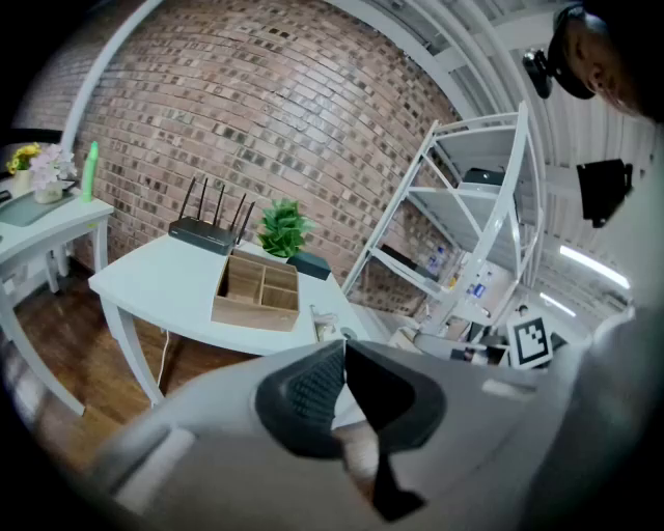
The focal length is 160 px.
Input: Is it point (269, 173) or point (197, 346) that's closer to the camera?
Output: Point (197, 346)
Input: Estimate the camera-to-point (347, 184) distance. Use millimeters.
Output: Approx. 774mm
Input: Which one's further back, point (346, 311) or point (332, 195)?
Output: Point (332, 195)
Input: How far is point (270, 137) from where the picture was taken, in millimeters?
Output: Approx. 579mm
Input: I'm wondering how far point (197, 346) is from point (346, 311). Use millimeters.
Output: Approx. 503mm
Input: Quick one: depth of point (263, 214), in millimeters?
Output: Approx. 716mm
